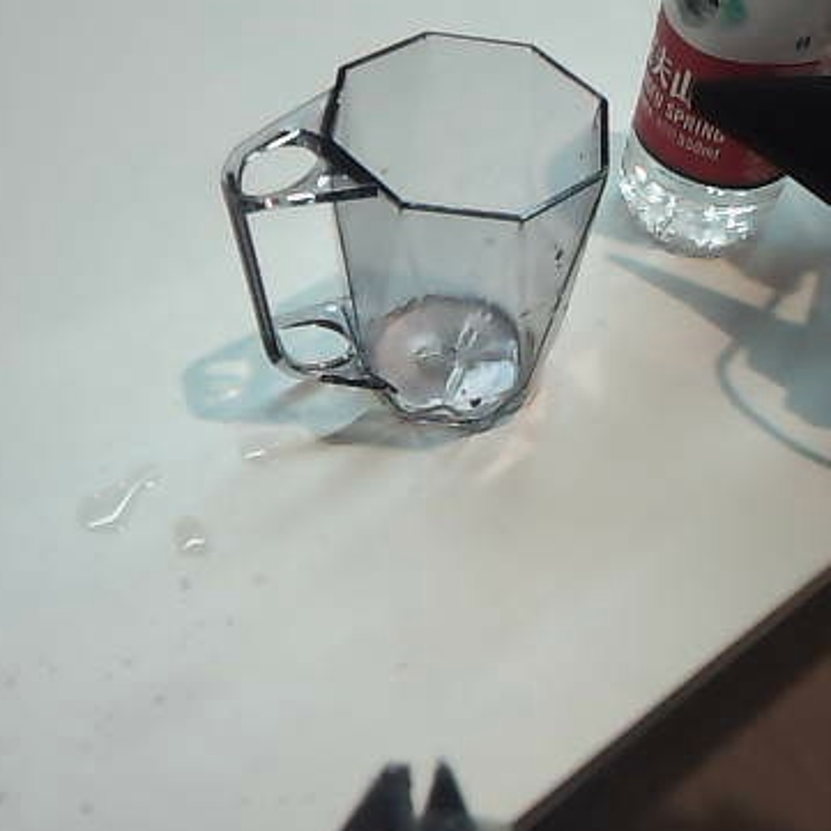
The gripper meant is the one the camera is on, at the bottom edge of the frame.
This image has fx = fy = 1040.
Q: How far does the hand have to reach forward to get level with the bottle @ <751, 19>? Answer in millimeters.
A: 277 millimeters
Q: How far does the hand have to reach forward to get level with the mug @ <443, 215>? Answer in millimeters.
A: 186 millimeters
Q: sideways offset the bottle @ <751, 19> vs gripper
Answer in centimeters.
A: right: 7.9 centimeters
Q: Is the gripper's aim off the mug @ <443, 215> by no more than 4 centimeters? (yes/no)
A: yes
